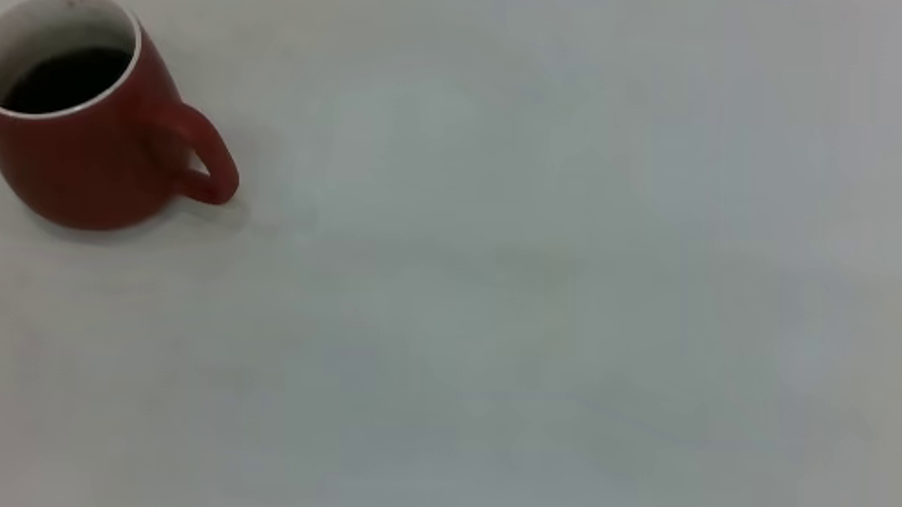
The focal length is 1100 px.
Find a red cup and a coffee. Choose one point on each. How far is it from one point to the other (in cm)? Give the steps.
Red cup: at (96, 165), depth ≈ 52.3 cm
Coffee: at (64, 82), depth ≈ 54.4 cm
Difference in the image plane ≈ 4.9 cm
Depth difference = 54.4 - 52.3 = 2.1 cm
Distance = √(difference in the image plane² + depth difference²) = √(4.9² + 2.1²) = 5.3 cm
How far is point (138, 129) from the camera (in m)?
0.519
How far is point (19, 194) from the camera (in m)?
0.550
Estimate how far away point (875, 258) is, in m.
0.572
